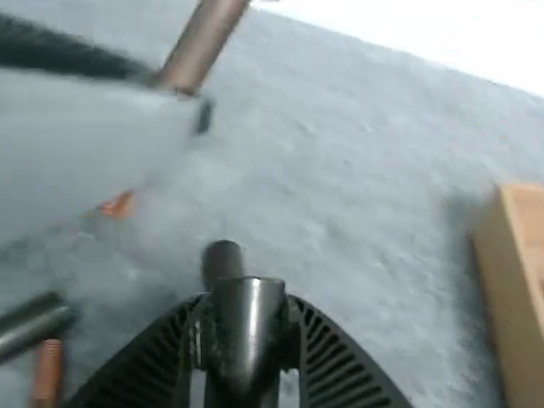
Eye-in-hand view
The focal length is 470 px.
Question: Seen from the camera, which is farther off, pixel <185, 177> or the spare copper bolt at <45, 383>? Reply in plain English.
Answer: As for pixel <185, 177> and the spare copper bolt at <45, 383>, the farther away is pixel <185, 177>.

Question: How far away does the short dark metal sleeve at <238, 351> sit from the point where this was shot (inches)? Reply in plain English.
Answer: The distance between the lens and the short dark metal sleeve at <238, 351> is 4.3 inches.

Question: Estimate depth: pixel <105, 328>. (Unit: inches) Reply in plain English.
Answer: The camera is separated from pixel <105, 328> by 7.9 inches.

